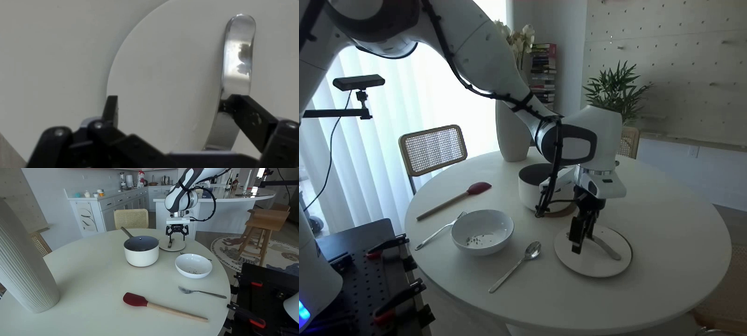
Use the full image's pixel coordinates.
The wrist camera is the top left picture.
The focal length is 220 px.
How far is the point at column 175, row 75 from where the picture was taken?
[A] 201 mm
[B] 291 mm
[A] 201 mm
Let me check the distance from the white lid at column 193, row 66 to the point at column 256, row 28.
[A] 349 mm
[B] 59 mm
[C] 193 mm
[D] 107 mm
[B] 59 mm
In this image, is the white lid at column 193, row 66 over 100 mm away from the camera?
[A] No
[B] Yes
[B] Yes
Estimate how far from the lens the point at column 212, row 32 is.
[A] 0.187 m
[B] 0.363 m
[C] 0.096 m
[A] 0.187 m
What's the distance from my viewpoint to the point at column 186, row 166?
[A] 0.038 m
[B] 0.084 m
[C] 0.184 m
[B] 0.084 m
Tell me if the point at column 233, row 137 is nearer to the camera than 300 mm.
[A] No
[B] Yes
[B] Yes
